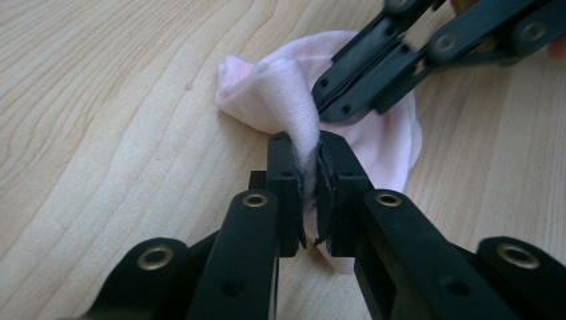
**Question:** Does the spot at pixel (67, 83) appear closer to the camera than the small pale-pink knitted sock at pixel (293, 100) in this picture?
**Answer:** No.

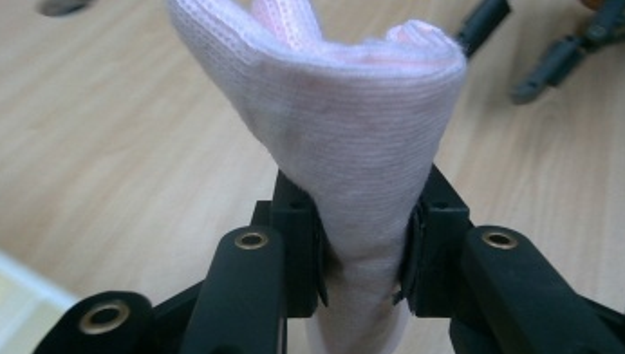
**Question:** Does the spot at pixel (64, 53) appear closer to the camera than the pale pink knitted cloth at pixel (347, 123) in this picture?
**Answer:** No.

